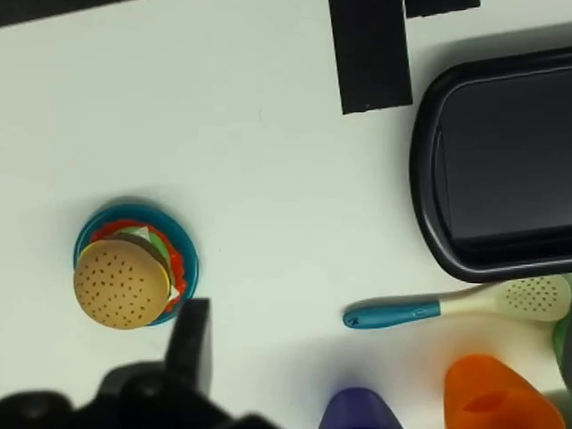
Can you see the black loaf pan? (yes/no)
Yes.

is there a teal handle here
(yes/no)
Yes.

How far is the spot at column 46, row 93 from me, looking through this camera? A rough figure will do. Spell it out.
Forty-nine centimetres.

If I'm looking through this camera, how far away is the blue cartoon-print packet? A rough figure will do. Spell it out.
Not in the image.

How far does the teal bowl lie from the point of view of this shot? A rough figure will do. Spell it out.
Fifty centimetres.

